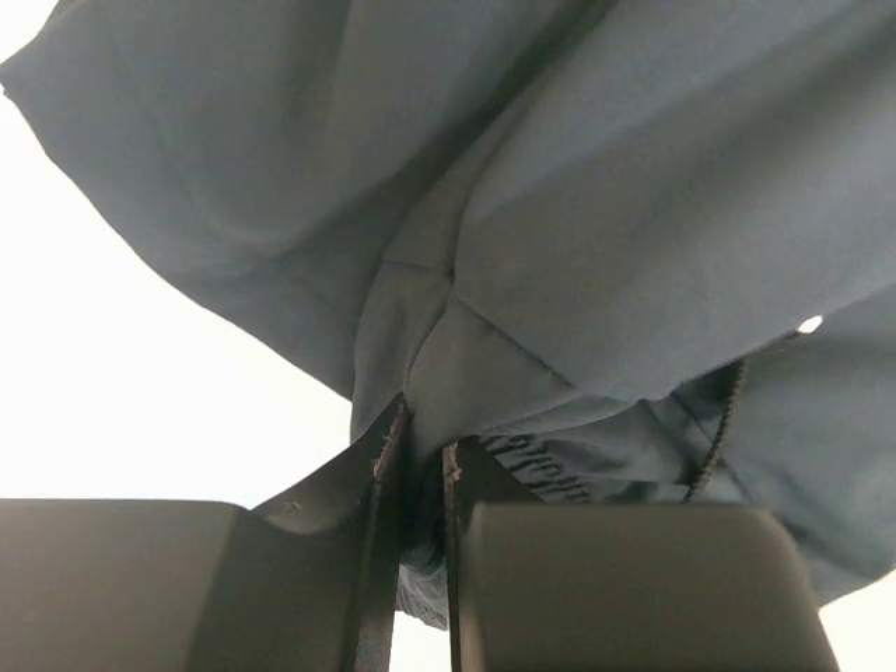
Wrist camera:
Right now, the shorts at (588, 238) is 7 cm from the gripper tips.
